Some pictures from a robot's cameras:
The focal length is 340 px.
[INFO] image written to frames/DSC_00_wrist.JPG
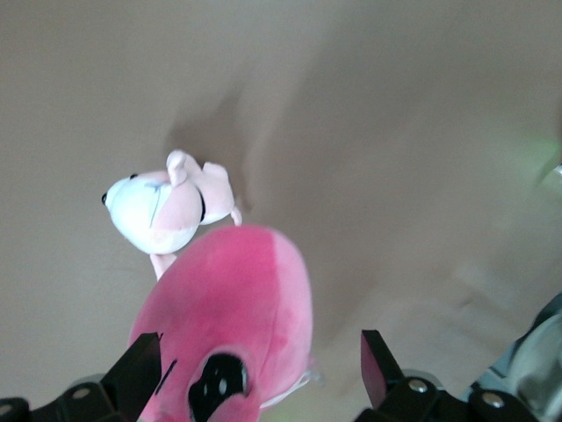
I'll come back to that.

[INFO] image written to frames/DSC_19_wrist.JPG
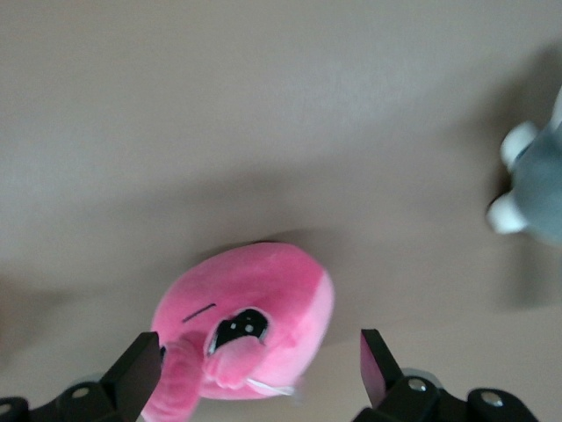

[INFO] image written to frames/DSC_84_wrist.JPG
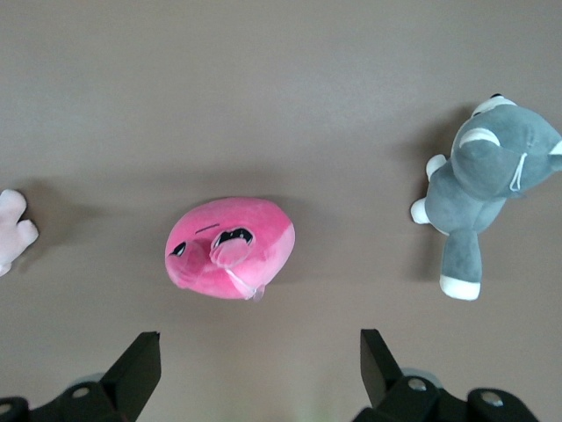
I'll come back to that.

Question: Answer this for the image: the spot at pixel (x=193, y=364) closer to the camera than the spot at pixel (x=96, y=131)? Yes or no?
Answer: No

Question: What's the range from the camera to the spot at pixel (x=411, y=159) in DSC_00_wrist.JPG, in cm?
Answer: Around 55.4 cm

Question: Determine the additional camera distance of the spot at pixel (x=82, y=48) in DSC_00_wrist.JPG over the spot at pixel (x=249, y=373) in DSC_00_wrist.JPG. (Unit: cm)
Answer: Around 31.1 cm

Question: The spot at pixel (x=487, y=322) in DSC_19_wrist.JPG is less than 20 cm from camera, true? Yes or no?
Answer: No

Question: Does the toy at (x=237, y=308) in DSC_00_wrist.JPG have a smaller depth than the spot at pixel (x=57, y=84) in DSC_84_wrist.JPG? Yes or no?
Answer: Yes

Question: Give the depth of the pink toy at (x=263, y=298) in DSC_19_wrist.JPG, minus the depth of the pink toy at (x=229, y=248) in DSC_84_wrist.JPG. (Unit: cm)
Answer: -10.7 cm

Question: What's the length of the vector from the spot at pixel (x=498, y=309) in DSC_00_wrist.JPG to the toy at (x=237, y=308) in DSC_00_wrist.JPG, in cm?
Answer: Around 69.2 cm

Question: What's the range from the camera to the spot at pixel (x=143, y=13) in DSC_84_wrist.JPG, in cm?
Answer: Around 49.9 cm

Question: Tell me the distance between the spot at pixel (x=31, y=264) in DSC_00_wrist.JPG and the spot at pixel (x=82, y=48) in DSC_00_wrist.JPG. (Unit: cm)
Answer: Around 37.6 cm

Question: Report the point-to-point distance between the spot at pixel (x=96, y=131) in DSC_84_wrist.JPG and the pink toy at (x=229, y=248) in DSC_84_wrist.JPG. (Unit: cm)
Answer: Around 33.3 cm

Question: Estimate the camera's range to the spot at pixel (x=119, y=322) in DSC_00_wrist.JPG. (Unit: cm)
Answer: Around 64.3 cm

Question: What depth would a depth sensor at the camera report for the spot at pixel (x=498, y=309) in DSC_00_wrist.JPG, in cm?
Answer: Around 68.2 cm

